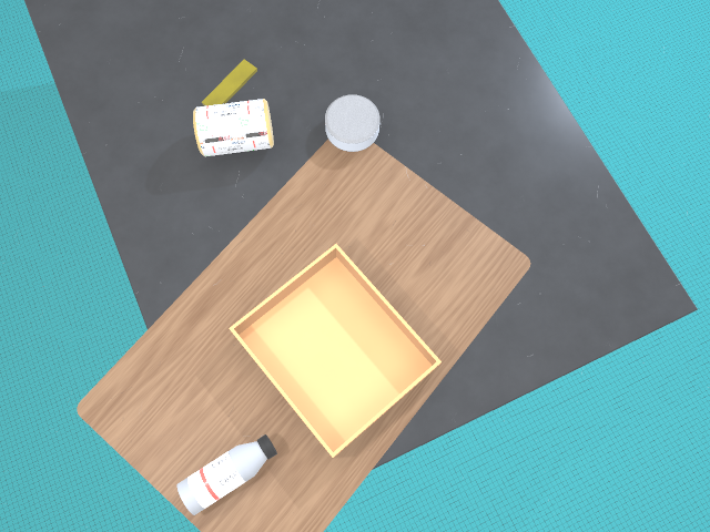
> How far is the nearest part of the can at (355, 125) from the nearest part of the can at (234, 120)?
8.3 cm
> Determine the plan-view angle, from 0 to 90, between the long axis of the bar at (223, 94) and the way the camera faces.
37°
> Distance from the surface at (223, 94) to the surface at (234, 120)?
11.2 cm
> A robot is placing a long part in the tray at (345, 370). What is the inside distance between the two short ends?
21.1 cm
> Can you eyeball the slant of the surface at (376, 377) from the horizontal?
0°
